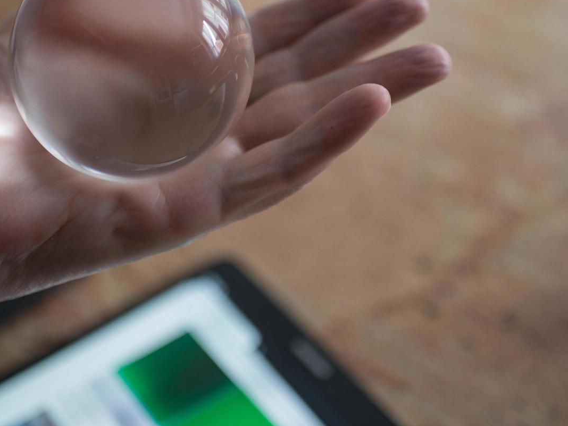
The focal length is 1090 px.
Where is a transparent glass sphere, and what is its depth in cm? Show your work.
Location: (131, 58)
Endpoints: (18, 107), (241, 8)
Apparent size = sqrt((241 - 18)^2 + (107 - 8)^2) = 244 px
Real size ≈ 7.6 cm
Distance = focal length * real size / apparent size = 1090 * 7.6 / 244 = 34.0 cm
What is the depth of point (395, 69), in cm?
37.6
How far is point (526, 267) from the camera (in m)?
0.48
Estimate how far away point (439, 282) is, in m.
0.48
